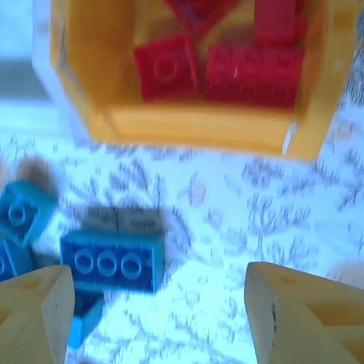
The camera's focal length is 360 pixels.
Distance from the end of the fingers to the orange-yellow container near 198,130, please. Give it in cm.
~10.1 centimeters
